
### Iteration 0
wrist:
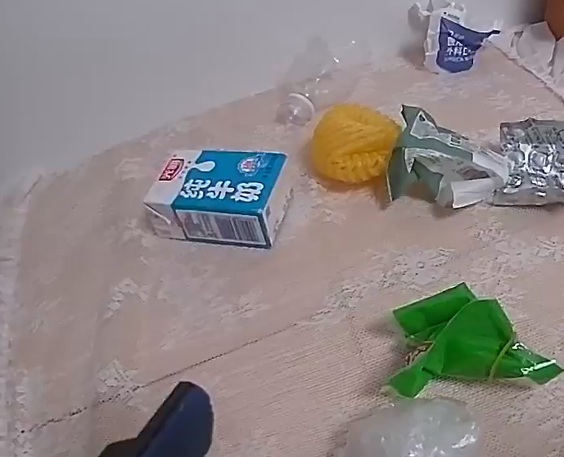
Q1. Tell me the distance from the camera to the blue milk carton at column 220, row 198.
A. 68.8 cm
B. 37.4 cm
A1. B.

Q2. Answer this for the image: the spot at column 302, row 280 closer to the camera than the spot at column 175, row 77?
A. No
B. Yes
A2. B.

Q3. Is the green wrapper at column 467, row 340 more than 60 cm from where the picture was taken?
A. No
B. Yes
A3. A.


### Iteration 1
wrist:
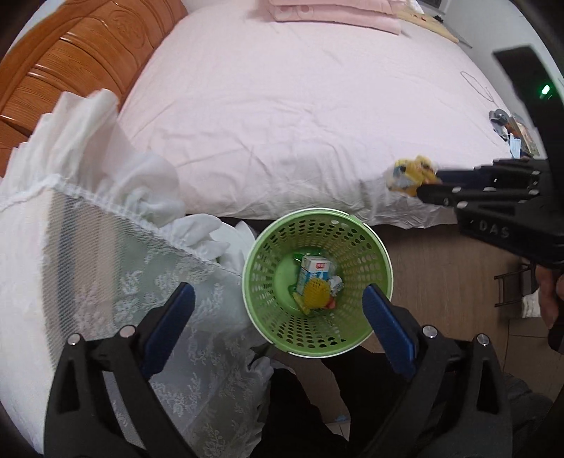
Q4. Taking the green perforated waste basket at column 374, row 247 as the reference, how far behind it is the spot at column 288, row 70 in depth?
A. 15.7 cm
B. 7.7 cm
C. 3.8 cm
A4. A.

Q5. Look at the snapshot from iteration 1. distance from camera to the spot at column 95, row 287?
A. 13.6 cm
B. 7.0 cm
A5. A.

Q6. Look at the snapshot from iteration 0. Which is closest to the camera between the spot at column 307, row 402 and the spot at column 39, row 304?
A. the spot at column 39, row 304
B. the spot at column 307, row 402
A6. B.


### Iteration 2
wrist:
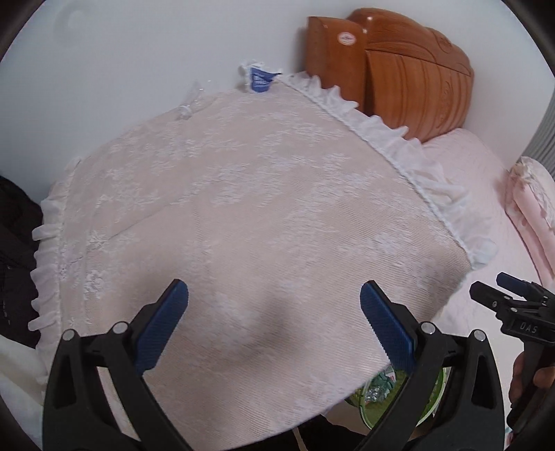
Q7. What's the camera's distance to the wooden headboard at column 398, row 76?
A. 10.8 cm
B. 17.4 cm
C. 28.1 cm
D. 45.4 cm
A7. D.

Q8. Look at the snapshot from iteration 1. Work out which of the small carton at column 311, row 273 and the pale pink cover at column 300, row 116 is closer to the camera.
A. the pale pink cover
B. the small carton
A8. A.

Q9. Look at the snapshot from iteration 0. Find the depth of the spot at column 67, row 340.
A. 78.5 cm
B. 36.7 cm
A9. B.

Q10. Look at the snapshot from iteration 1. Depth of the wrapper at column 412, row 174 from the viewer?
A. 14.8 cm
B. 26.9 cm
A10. A.

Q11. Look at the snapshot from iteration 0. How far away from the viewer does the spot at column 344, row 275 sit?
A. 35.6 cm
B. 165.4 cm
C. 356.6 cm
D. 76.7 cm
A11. A.

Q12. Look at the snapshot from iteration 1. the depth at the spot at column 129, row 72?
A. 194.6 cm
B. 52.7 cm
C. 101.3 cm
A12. B.

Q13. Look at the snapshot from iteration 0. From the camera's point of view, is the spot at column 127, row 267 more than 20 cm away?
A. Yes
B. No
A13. A.

